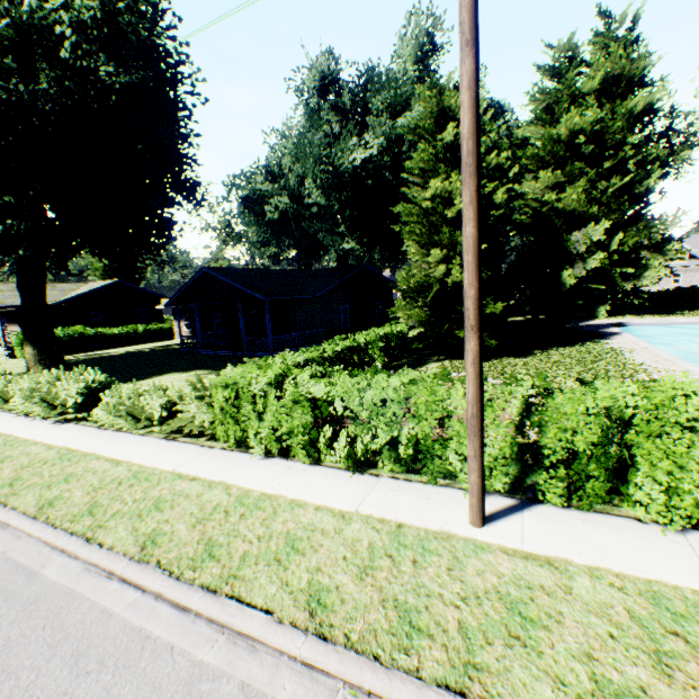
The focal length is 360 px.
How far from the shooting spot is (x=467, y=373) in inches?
179

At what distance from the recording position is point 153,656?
3.41 metres

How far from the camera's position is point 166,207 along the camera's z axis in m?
20.4

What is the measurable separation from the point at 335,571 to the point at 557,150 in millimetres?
37103

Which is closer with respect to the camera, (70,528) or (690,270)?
(70,528)

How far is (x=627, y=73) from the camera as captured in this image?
2906 cm

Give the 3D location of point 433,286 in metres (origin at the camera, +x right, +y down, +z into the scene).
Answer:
(3.81, -2.85, 16.35)

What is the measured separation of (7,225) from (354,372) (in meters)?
17.6

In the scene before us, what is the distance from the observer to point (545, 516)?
4.96 metres

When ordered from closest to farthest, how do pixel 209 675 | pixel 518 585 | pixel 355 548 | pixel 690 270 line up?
pixel 209 675, pixel 518 585, pixel 355 548, pixel 690 270

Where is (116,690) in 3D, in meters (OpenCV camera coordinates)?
(-2.04, 2.98, 3.12)

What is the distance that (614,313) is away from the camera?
3512 centimetres

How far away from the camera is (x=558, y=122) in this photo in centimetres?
3120

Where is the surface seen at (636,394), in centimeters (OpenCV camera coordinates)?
(411, 65, 517)

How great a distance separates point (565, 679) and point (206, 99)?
30.7m

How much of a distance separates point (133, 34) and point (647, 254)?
3708 centimetres

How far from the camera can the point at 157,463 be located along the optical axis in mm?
7498

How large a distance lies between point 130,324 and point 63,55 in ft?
103

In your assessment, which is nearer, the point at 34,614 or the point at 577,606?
the point at 577,606

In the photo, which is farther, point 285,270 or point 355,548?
point 285,270

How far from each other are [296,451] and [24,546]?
426cm

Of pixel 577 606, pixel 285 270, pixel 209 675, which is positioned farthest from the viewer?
pixel 285 270

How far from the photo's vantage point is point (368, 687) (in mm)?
2975
